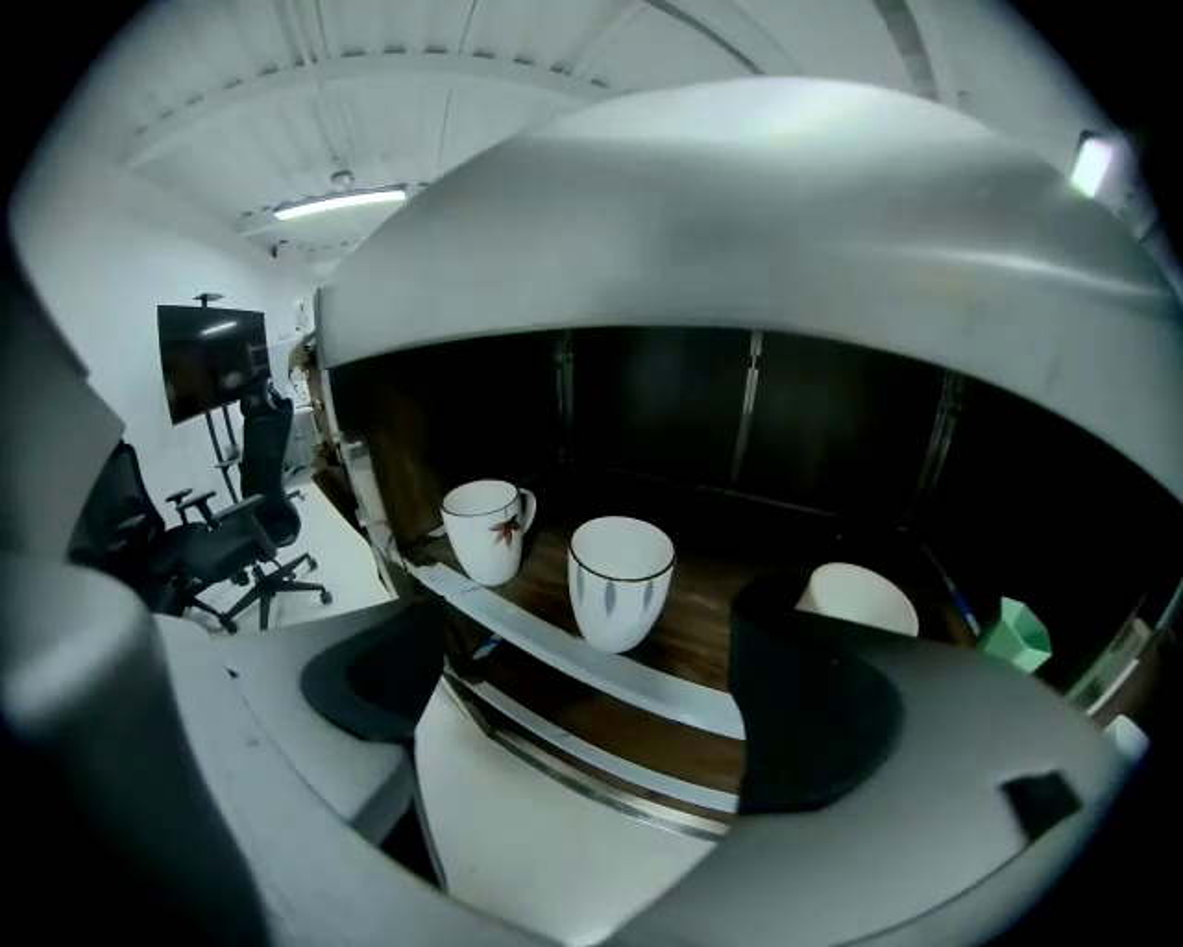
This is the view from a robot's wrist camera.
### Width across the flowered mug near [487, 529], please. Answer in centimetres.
8.0 centimetres

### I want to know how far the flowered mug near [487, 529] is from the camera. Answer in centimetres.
23.8 centimetres

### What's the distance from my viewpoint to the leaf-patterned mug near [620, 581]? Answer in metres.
0.168 metres

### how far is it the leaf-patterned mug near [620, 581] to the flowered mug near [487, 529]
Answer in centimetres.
13.2 centimetres

